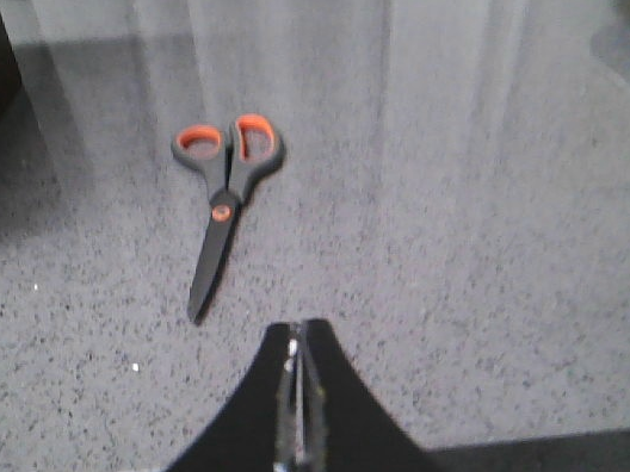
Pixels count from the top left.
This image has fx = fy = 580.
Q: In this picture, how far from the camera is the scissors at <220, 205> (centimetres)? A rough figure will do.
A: 36 centimetres.
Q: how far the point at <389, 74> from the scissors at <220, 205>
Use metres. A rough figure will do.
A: 0.24 metres.
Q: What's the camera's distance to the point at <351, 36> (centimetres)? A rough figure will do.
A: 58 centimetres.
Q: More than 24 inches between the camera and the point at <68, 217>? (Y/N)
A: N.
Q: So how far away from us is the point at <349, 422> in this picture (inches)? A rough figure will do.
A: 3 inches.
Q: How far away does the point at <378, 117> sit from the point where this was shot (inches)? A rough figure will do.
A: 18 inches.
